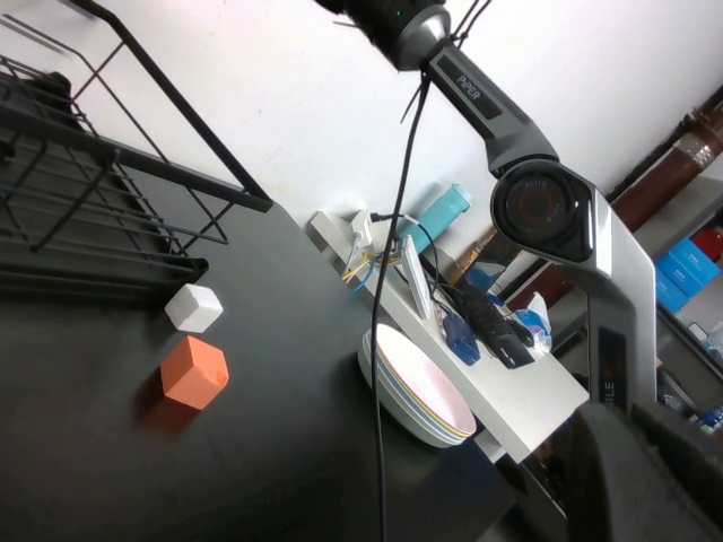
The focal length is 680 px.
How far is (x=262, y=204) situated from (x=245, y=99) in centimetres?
46.1

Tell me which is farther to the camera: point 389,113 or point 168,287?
point 389,113

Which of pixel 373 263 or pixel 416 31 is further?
pixel 373 263

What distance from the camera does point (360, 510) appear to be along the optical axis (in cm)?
61.6

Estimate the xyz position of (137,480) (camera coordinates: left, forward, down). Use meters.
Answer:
(0.141, 0.439, 0.128)

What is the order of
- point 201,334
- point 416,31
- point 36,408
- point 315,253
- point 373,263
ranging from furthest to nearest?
point 373,263 > point 315,253 > point 201,334 > point 416,31 > point 36,408

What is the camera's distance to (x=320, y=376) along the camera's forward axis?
775 millimetres

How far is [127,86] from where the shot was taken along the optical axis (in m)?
0.854

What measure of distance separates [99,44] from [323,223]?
0.795 meters

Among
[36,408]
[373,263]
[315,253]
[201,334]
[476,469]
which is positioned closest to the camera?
[36,408]

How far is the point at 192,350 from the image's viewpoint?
53.2 cm

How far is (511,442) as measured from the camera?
149.7 centimetres

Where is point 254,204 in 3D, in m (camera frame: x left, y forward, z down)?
(0.094, 0.625, -0.069)

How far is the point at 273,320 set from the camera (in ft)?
2.611

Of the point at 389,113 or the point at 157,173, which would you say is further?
the point at 389,113

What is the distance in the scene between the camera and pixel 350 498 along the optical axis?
0.620 m

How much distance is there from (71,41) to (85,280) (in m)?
0.361

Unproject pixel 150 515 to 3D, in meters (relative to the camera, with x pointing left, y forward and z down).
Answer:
(0.128, 0.425, 0.146)

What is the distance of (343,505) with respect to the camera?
23.76 inches

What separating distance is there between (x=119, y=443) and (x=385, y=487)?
31.4 cm

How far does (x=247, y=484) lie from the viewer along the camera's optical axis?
0.522 m

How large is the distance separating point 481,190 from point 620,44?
1.757ft

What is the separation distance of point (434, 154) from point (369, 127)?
0.352 meters
